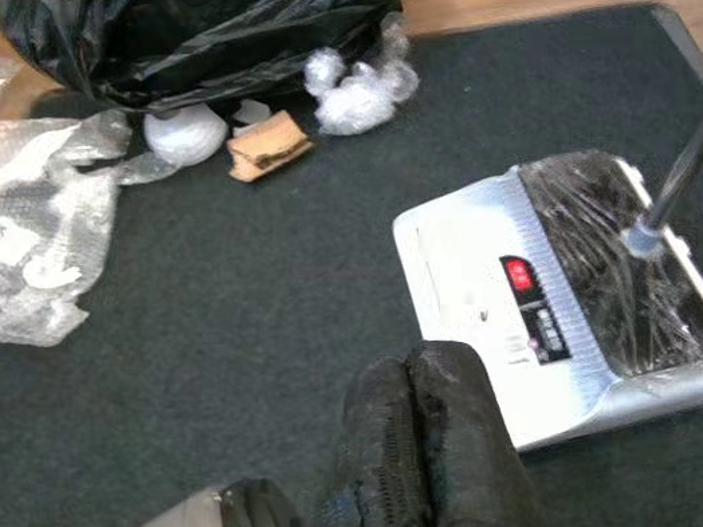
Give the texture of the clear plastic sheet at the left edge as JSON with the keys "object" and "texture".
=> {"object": "clear plastic sheet", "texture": "bubbly and crumpled"}
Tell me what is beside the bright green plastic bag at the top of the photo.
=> The bag is black, not green; crumpled clear plastic and a brown scrap are beside it.
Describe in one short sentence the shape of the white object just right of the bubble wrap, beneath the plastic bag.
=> It is rounded, like a ball or dome.
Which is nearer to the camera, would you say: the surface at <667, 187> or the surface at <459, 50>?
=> That would be the surface at <667, 187>.
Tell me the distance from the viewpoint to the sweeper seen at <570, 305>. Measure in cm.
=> Its depth is about 43.2 cm.
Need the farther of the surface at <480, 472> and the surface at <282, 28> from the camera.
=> The surface at <282, 28> sits farther back.
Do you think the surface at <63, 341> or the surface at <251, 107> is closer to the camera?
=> That would be the surface at <63, 341>.
